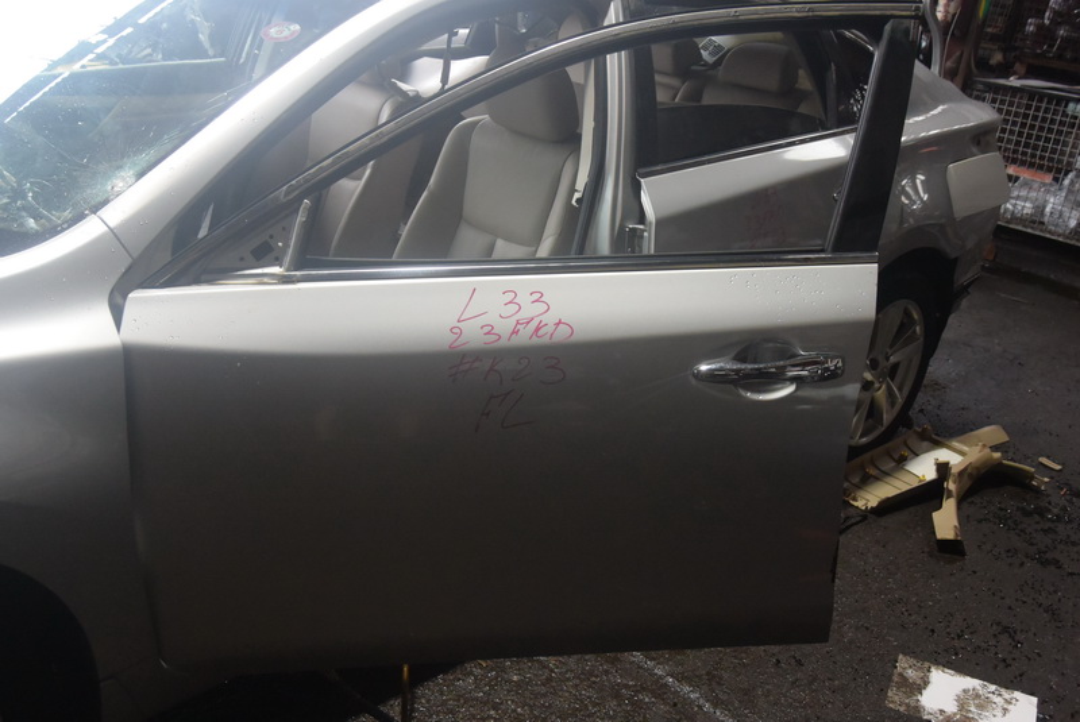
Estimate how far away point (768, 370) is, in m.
1.607
